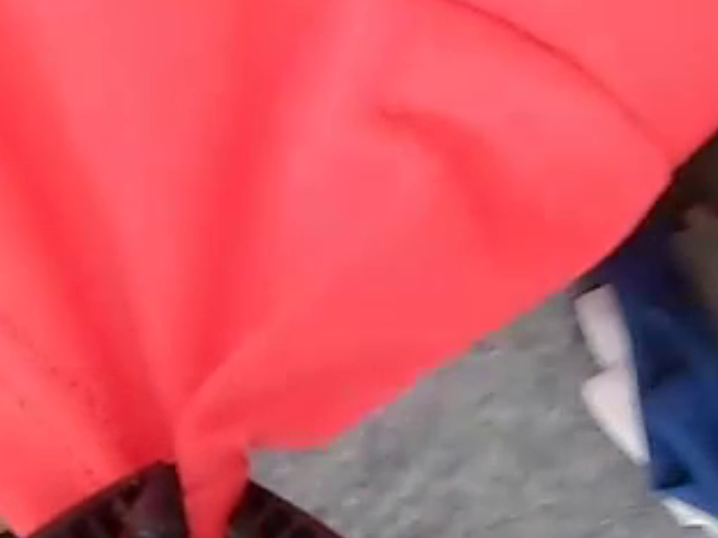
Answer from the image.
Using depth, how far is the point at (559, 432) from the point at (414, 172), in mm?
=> 89 millimeters.
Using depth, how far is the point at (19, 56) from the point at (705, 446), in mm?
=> 129 millimeters.
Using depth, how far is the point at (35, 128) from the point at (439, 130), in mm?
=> 63 millimeters.
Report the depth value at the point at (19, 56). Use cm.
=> 16.1 centimeters.
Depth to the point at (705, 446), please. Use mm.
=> 179 millimeters.
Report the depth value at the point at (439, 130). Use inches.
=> 6.3 inches.
